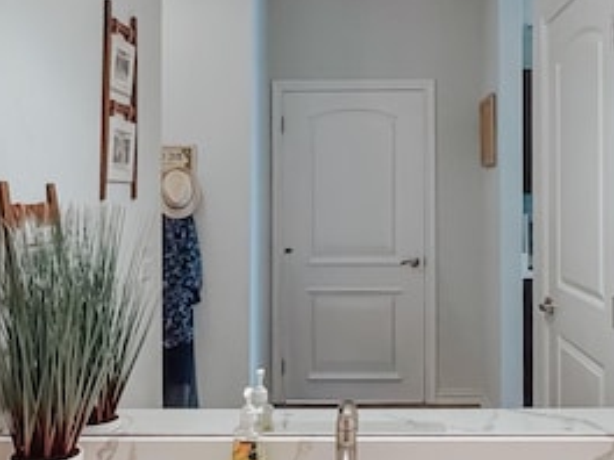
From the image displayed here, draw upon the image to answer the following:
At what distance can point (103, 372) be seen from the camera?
138cm

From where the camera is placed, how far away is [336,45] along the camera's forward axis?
157cm

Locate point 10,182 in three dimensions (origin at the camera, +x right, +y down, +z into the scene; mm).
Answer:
(-517, -84, 1533)

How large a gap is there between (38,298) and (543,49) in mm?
1028

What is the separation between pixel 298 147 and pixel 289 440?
563 mm

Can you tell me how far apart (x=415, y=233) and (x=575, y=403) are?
456 millimetres

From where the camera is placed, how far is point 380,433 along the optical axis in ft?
4.71

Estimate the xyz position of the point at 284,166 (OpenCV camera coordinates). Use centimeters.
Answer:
(-4, -13, 160)

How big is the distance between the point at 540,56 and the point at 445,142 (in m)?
0.26

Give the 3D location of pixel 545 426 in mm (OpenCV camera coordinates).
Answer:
(435, 358, 1394)

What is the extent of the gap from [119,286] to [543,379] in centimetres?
81

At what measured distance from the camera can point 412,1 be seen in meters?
1.54

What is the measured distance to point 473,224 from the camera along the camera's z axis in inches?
61.7

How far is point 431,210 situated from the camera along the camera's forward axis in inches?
62.3

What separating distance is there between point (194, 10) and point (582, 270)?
90cm

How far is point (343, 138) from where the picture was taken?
62.4 inches

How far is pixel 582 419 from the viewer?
54.7 inches

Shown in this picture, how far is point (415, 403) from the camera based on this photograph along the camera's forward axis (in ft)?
4.93
